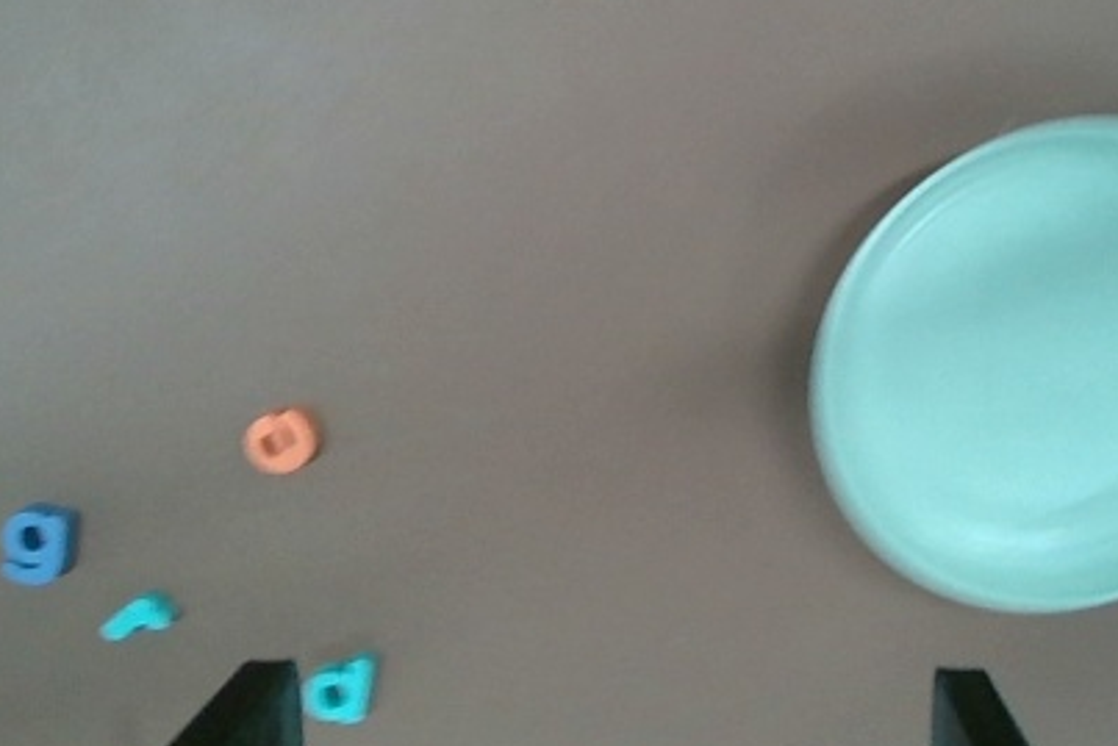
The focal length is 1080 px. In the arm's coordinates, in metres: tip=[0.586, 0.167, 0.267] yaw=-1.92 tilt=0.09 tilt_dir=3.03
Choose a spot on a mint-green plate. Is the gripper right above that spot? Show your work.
Mint-green plate: pixel (1069, 350)
Spot straight below the gripper: (648, 311)
Gap right in the image ≈ 0.171 m
Gap up in the image ≈ -0.019 m
Image right, in the arm's axes = (cos(yaw), sin(yaw)) = (cos(-1.92), sin(-1.92)) = (-0.342, -0.940)
Image up, in the arm's axes = (-sin(yaw), cos(yaw)) = (0.940, -0.342)
Move = gap right × image right + gap up × image up = 0.171 × (-0.342, -0.940) + (-0.019) × (0.940, -0.342) = (-0.076, -0.154) m
Target = tip + move = (0.586, 0.167) + (-0.076, -0.154) = (0.510, 0.013) m
Distance to move = √((-0.076)² + (-0.154)²) = 0.172 m
Lined up (within 0.02 m)? 0.172 ≥ 0.02, so no
